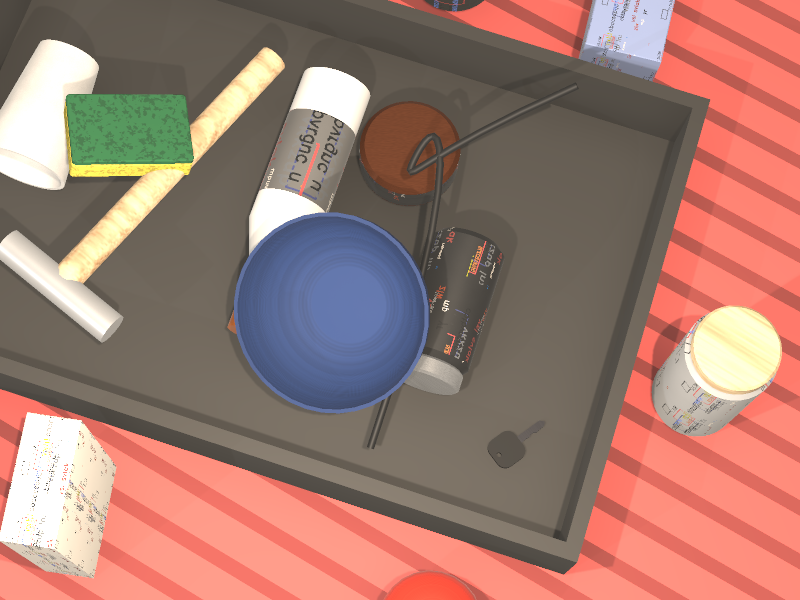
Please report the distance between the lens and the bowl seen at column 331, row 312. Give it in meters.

1.22

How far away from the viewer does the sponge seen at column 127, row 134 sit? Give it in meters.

1.22

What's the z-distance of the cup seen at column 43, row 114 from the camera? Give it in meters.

1.23

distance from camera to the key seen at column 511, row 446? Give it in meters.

1.23

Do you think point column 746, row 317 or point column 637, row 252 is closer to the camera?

point column 746, row 317

